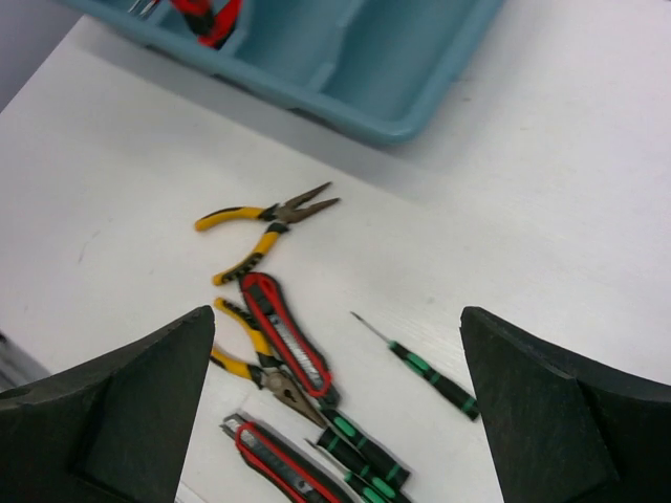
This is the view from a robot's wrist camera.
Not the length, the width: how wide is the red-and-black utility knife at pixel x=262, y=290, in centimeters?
My estimate is 3.1 centimeters.

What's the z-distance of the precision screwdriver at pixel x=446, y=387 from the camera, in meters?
About 0.359 meters from the camera.

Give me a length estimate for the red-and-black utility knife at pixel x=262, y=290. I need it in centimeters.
around 15.2 centimeters

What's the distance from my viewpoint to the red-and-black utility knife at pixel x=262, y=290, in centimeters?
Approximately 40.9 centimeters.

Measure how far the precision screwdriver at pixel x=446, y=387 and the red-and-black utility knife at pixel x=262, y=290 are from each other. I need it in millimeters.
I get 194 millimeters.

